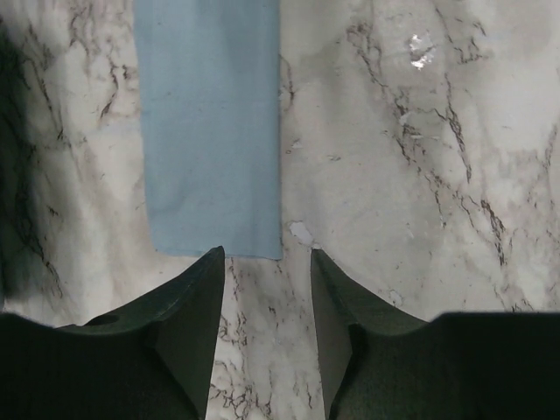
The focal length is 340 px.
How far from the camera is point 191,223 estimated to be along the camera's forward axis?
0.17 meters

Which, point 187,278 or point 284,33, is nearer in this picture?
point 187,278

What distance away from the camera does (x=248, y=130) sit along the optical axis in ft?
0.54

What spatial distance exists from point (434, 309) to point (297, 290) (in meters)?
0.06

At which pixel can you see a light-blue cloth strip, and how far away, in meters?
(210, 130), 0.167 meters

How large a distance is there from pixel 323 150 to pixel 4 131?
0.17m

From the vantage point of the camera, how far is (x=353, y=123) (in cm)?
15.5

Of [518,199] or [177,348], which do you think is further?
[518,199]

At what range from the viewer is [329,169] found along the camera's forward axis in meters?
0.16

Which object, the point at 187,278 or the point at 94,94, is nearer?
the point at 187,278

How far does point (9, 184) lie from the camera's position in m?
0.19

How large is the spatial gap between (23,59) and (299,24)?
147 mm

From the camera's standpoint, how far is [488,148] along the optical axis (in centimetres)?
14.7

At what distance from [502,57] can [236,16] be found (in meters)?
0.12

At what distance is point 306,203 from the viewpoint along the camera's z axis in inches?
6.41

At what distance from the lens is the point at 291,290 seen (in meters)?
0.17

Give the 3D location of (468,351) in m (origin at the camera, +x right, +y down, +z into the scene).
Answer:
(0.017, 0.013, 0.031)

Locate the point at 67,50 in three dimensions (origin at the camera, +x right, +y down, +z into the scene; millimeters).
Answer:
(-111, -84, 174)
